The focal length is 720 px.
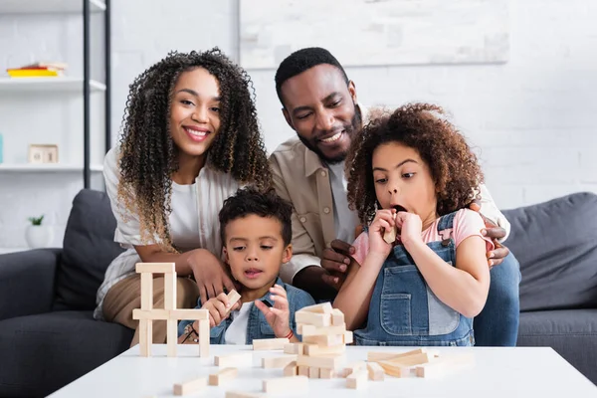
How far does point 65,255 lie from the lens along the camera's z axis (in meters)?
2.42

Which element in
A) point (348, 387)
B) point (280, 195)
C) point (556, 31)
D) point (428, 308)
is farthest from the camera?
point (556, 31)

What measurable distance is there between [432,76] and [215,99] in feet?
4.79

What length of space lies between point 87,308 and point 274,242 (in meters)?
0.93

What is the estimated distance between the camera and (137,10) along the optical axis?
338 cm

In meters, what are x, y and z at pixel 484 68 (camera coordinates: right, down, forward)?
(0.81, -0.57, 3.15)

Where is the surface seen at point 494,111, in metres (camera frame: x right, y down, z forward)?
(0.86, -0.38, 3.16)

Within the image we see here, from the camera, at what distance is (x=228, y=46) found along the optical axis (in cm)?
330

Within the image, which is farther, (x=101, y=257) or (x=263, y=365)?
(x=101, y=257)

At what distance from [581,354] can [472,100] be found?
140 centimetres

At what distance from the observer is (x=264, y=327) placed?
1671mm

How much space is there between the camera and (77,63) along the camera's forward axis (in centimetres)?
352

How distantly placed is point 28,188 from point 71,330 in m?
1.76

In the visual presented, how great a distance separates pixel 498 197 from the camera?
316cm

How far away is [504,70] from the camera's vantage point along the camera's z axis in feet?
10.3

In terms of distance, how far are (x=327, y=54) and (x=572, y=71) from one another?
1.52 meters

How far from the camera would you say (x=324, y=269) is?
1.86m

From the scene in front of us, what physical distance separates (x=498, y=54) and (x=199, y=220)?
173 centimetres

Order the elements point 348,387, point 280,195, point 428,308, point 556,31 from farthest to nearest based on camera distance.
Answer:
point 556,31 > point 280,195 > point 428,308 > point 348,387

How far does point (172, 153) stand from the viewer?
6.57ft

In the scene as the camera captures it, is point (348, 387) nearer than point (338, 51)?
Yes

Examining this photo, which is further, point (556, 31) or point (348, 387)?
point (556, 31)

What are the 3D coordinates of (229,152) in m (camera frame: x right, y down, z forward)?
(-0.19, -0.13, 2.00)
